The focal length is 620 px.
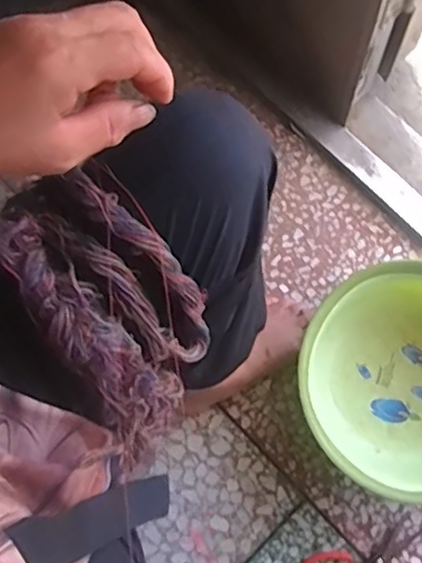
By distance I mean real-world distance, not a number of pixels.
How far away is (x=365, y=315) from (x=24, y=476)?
1.697 ft

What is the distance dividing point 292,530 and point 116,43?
2.117ft

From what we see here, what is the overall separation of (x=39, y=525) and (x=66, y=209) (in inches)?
7.35

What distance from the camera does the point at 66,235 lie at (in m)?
0.401

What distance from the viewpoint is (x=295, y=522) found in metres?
0.767

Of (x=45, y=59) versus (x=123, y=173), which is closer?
(x=45, y=59)

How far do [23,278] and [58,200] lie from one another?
2.18 inches

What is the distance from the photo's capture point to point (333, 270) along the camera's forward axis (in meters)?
0.825

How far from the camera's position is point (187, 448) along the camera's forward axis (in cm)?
79.3

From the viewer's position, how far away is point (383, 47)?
2.446 feet

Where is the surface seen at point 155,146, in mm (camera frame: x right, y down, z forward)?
(-41, -99, 453)

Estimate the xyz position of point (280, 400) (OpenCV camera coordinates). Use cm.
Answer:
(9.0, 15.3, 80.1)

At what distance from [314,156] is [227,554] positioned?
533 mm

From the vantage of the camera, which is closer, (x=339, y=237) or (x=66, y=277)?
(x=66, y=277)

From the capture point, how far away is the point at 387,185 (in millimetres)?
843

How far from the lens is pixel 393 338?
801mm

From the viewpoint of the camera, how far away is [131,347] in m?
0.418

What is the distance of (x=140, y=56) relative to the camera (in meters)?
0.301

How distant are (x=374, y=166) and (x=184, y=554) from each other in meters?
0.561

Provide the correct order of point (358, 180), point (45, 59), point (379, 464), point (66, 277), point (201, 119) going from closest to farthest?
point (45, 59) → point (66, 277) → point (201, 119) → point (379, 464) → point (358, 180)

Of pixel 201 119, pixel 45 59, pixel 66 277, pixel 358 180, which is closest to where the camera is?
pixel 45 59

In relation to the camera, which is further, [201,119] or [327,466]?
[327,466]

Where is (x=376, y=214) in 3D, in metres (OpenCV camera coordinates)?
(0.229, -0.093, 0.839)
